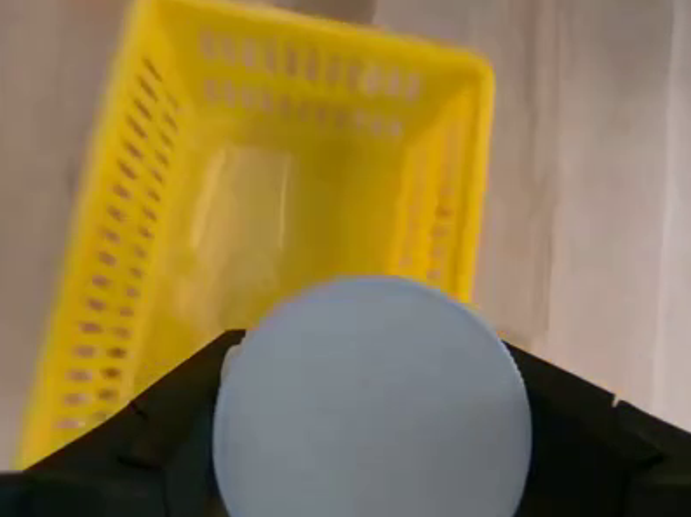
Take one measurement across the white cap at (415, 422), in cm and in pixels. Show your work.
True size ≈ 4.3 cm
Endpoints: (214, 422), (529, 422)
Size in pixels = 529 - 214 = 315 px
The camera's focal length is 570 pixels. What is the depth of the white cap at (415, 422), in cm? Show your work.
Distance from the camera = focal length · true size / size in pixels = 570 · 4.3 / 315 = 7.8 cm
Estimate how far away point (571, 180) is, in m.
0.236
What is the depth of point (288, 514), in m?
0.074
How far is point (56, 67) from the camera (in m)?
0.223
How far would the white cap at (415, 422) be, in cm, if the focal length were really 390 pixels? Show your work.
Distance from the camera = focal length · true size / size in pixels = 390 · 4.3 / 315 = 5.3 cm
